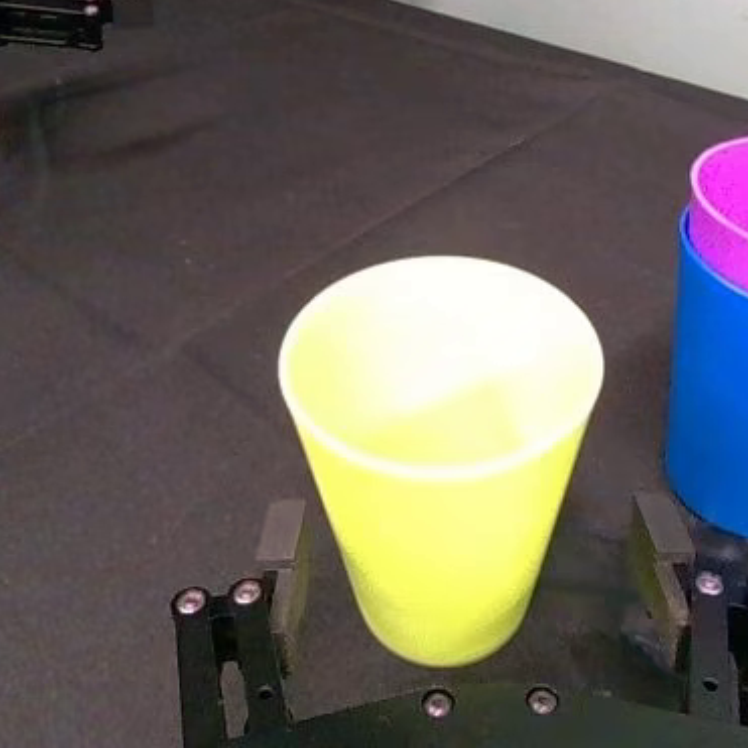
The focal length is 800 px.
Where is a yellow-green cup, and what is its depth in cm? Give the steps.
Location: (444, 376)
Edges: (402, 260), (526, 606)
Size in the image = sqrt((526 - 402)^2 + (606 - 260)^2) = 368 px
True size: about 8.6 cm
Depth = focal length * true size / size in the image = 800 * 8.6 / 368 = 18.7 cm
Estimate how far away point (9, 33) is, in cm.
33.0
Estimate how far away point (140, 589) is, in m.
0.207
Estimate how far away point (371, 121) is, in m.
0.435
